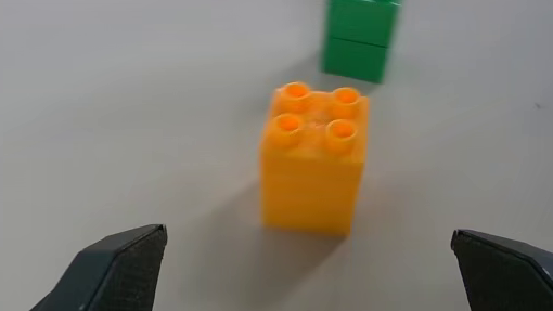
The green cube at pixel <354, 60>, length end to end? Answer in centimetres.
3.2 cm
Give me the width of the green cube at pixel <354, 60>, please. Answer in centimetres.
1.7 cm
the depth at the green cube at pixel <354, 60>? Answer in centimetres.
22.0 cm
